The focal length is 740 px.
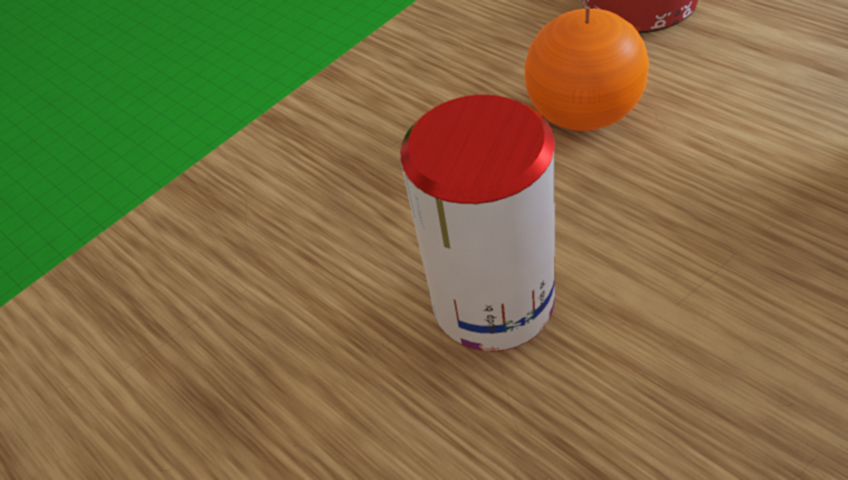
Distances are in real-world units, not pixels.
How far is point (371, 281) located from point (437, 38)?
233 mm

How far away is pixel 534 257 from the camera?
13.24 inches

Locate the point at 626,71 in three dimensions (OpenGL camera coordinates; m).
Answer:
(0.119, 0.099, -0.435)

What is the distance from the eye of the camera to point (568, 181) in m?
0.46

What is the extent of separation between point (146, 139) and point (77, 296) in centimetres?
141.9

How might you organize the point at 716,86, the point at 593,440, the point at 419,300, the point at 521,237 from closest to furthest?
the point at 521,237
the point at 593,440
the point at 419,300
the point at 716,86

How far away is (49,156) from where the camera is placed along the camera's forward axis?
177.7cm

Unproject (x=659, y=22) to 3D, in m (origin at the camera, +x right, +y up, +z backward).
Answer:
(0.168, 0.155, -0.530)

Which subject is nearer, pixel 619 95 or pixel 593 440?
pixel 593 440

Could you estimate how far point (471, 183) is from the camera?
0.30m

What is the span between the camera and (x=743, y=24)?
53.2cm

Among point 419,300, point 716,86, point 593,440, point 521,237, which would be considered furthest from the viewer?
point 716,86

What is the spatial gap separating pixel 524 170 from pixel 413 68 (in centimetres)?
27.5

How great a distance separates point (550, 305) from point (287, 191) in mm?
196

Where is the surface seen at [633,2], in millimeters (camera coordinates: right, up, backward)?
(147, 166, -520)

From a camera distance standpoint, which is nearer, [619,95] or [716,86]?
[619,95]

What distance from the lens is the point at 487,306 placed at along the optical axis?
0.35 m

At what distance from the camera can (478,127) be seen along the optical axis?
1.046 ft

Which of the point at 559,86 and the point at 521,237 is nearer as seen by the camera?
the point at 521,237

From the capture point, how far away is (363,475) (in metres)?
0.35

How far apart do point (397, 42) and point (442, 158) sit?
292 mm

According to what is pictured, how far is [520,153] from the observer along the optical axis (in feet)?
1.00

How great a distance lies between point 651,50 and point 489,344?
0.27 m
